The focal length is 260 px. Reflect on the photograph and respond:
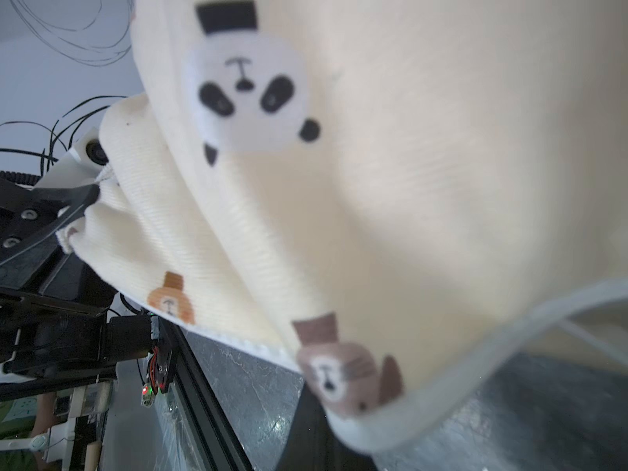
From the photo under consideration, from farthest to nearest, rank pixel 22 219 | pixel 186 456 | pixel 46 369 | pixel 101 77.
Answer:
pixel 101 77, pixel 46 369, pixel 186 456, pixel 22 219

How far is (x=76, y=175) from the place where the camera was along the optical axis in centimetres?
22.4

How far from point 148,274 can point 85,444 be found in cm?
120.3

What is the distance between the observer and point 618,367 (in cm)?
7.9

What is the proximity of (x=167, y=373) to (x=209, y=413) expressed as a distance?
12.0 cm

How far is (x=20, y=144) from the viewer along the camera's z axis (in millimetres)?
524

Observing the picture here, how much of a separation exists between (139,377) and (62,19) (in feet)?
2.13

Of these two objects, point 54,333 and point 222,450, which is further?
point 54,333

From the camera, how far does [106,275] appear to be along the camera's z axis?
13.1 cm

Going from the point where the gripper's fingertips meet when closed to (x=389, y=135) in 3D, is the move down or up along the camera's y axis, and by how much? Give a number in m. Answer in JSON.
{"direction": "up", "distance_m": 0.071}

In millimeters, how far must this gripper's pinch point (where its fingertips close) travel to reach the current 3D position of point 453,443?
68

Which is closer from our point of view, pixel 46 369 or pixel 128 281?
pixel 128 281

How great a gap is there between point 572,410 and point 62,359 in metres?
0.49

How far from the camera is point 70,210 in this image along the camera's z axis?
6.88 inches

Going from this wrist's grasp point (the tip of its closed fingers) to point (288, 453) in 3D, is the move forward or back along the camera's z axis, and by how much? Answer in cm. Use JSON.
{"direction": "back", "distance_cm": 3.5}

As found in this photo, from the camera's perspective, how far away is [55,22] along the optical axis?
1.704 ft

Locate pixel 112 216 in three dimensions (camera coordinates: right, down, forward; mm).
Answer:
(-108, -9, 147)

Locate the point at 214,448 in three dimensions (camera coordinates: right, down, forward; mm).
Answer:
(-98, 197, 268)

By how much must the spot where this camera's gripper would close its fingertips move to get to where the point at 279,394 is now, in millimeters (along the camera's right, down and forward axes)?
(-31, 64, 111)

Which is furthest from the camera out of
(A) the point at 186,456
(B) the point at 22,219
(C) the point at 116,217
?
(A) the point at 186,456

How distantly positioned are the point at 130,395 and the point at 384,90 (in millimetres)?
687

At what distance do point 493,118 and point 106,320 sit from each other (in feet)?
1.62

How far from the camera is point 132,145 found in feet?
0.46

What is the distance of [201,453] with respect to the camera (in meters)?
0.28

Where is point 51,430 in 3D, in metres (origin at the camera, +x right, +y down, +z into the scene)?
(-0.867, 0.603, 0.917)

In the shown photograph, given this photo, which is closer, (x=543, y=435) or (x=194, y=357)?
(x=543, y=435)

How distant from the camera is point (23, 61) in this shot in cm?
50.5
